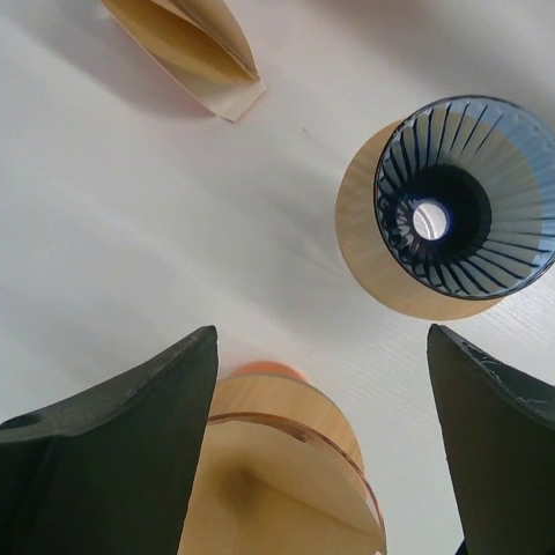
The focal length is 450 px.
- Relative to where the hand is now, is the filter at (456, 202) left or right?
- Right.
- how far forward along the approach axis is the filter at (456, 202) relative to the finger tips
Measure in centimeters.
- 13.0 cm.
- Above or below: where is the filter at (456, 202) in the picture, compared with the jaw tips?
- Above.
